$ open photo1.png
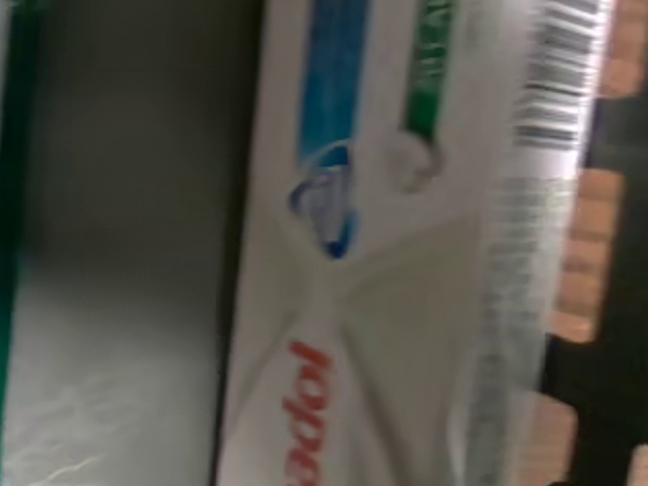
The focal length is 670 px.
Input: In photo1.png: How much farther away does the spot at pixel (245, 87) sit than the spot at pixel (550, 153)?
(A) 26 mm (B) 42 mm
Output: A
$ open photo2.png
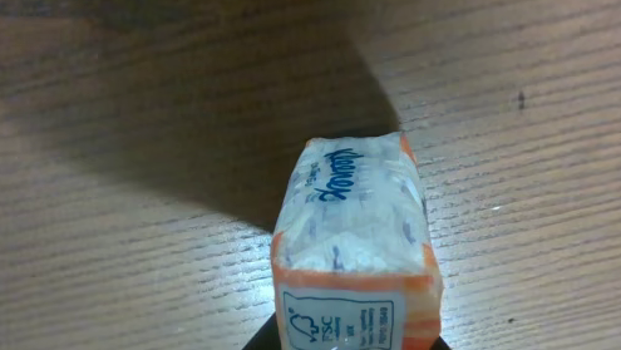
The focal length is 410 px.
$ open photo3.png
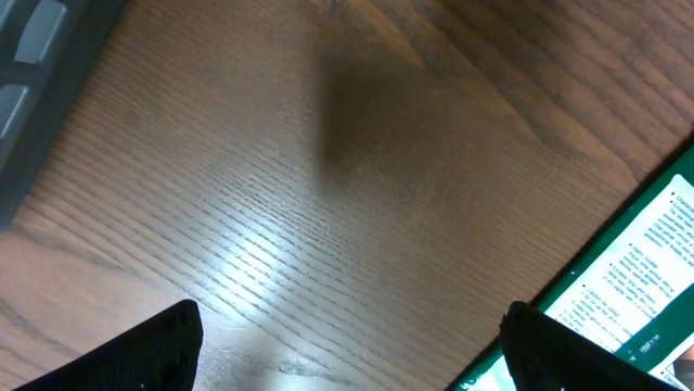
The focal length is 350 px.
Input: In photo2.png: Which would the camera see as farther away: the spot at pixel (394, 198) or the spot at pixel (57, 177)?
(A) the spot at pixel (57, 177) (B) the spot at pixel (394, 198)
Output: A
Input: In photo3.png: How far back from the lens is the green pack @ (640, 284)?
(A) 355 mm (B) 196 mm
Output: B
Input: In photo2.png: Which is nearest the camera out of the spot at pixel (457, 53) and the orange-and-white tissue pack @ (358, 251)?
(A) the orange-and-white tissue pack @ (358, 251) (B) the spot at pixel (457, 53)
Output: A
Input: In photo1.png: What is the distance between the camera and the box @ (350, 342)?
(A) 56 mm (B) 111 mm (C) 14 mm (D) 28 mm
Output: B
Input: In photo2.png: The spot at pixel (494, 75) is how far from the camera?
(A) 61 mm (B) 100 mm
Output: B
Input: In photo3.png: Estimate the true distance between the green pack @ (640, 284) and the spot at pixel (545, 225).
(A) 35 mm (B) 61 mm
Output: B
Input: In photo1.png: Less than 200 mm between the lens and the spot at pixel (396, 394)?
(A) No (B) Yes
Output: B
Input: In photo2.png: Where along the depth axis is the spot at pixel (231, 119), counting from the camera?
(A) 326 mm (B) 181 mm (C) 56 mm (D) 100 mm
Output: D
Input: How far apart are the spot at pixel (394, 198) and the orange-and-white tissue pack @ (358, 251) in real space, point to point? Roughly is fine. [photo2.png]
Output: 16 mm
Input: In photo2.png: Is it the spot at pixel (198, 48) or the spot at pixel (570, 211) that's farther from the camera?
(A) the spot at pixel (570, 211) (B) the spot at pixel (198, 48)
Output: A
